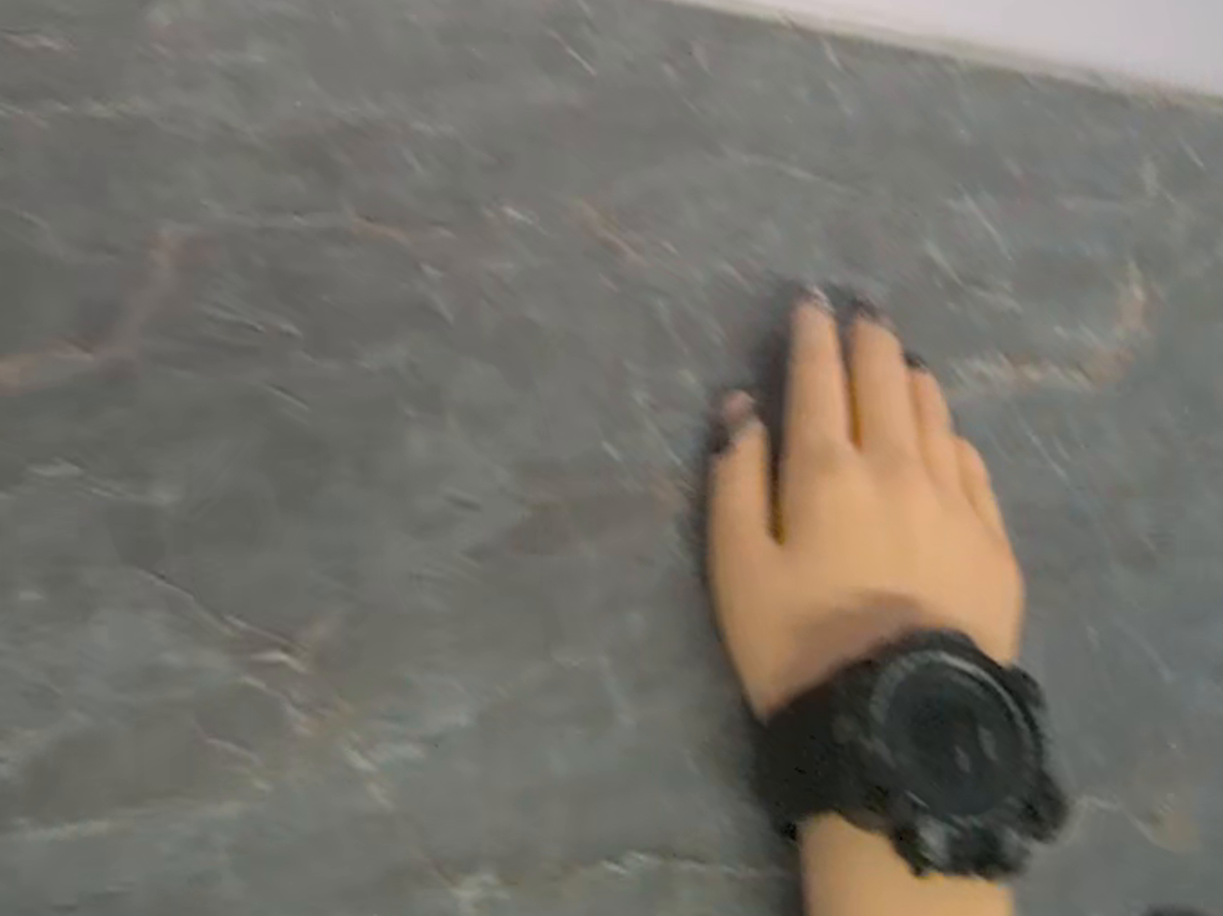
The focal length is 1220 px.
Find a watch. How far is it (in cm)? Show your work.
Location: (935, 747)
Edge pixels: (885, 838), (964, 636)
Apparent size = √((964 − 885)² + (838 − 636)²) = 217 px
Real size ≈ 5.0 cm
Depth = focal length × real size ÷ apparent size = 1220 × 5.0 ÷ 217 = 28.1 cm
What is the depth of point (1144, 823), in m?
0.372
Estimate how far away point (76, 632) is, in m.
0.293
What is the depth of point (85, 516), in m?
0.308
